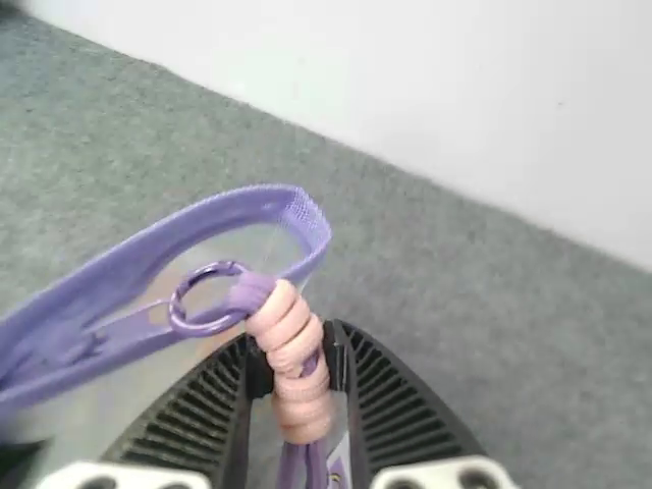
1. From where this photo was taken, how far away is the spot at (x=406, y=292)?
40.8 cm
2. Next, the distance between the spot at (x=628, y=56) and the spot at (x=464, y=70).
12.9 cm
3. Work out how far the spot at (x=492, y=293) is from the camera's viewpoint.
42.4 cm
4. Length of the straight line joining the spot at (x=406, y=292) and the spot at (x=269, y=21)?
28.9 cm
